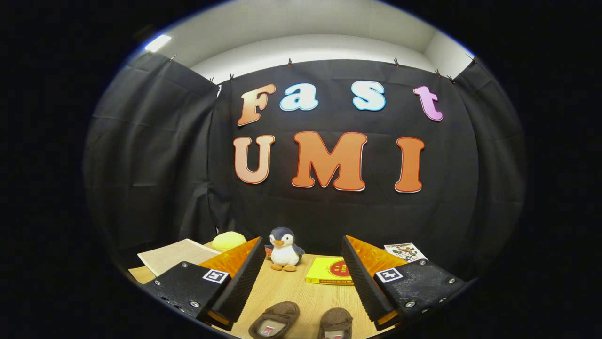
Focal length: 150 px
> Relative to the camera, is the white printed card at 405,251 nearer than the surface at 338,117? Return JSON.
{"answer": true}
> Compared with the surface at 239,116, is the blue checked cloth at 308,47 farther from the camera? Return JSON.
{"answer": null}
> What's the camera's distance to the light wooden tabletop at 301,291 (cm)? Return JSON.
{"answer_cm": 37.9}
> Give a pixel on a small plush penguin, and its distance along the optical axis in cm. Return JSON.
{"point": [283, 250], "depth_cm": 54.0}
